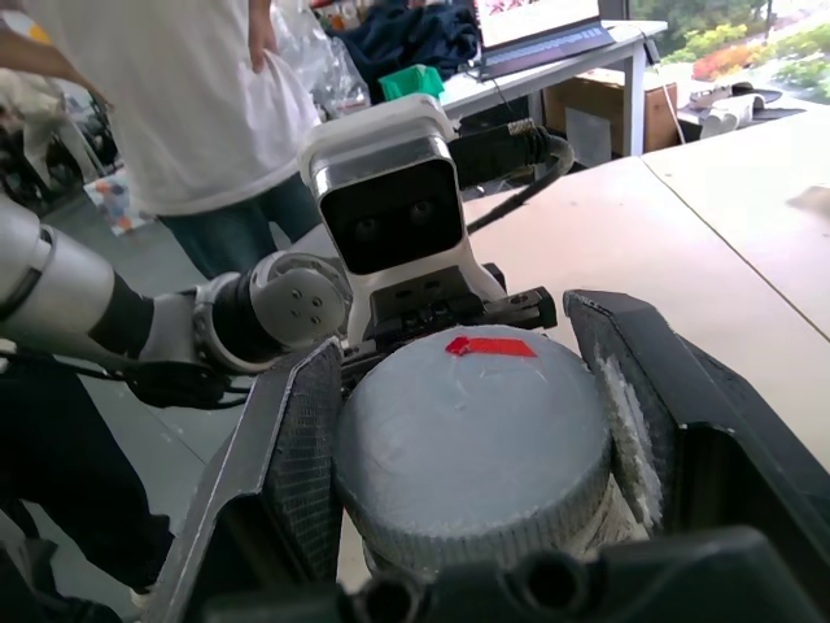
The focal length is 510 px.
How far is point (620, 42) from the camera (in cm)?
123.4
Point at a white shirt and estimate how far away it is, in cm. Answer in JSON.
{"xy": [209, 130], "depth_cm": 92.8}
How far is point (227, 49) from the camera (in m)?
0.90
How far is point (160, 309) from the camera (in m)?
0.32
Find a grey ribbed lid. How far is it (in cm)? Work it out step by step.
Location: (471, 457)
Opposite edges: (336, 464), (607, 430)
Size in pixels = sqrt((607 - 336)^2 + (464 - 430)^2) = 273 px
Real size ≈ 4.3 cm
Distance = focal length * real size / size in pixels = 510 * 4.3 / 273 = 8.0 cm
